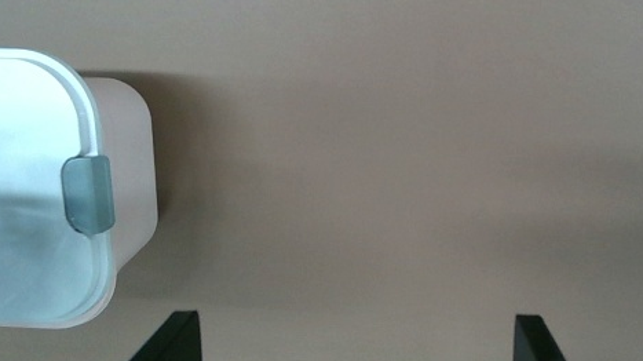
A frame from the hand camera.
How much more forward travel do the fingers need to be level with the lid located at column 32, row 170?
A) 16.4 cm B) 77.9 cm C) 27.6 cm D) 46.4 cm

C

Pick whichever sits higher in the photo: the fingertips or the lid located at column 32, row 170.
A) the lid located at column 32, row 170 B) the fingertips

A

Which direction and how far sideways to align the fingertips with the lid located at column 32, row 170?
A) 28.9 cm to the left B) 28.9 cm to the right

A

